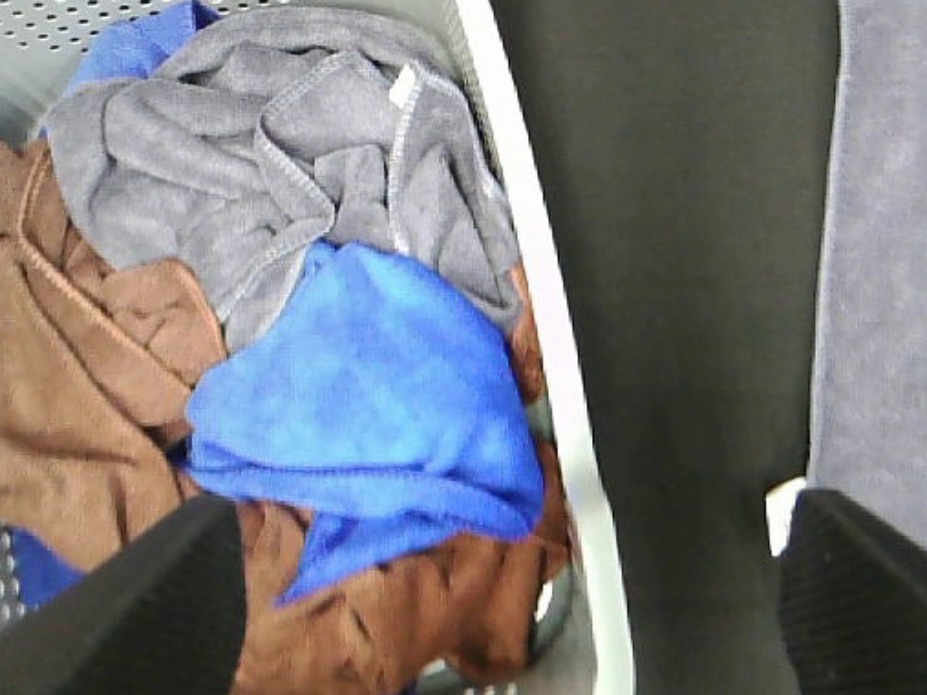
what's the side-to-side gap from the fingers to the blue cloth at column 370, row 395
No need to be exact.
left: 6 cm
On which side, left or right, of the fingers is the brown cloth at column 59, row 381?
left
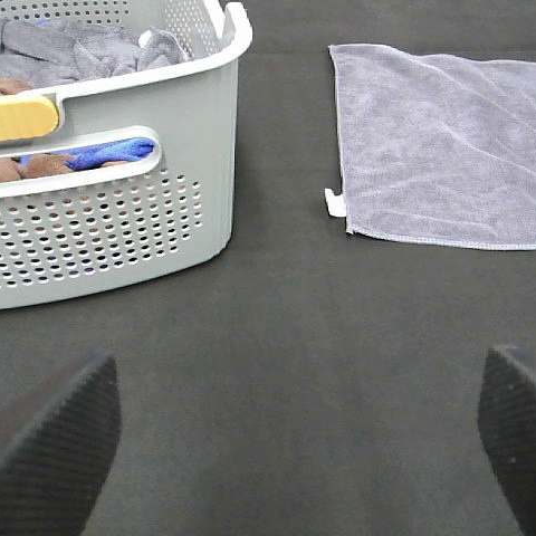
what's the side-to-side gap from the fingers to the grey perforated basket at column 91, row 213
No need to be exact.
left: 13 cm
